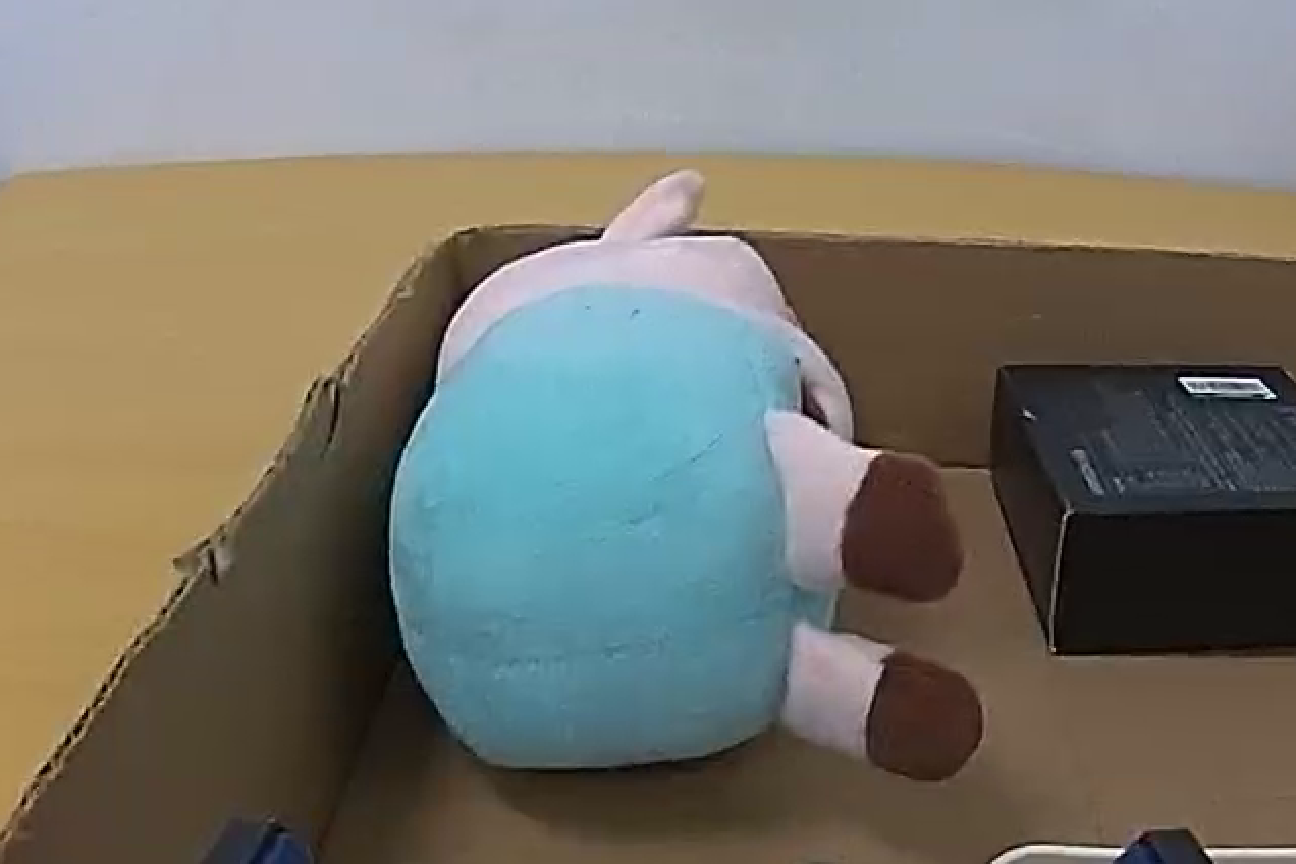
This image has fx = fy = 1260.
Query: Using the camera axes x right, y down, z forward, what are the x, y, z coordinates of the teal plush pig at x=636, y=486 in cm?
Result: (-1.2, -0.1, 22.9)
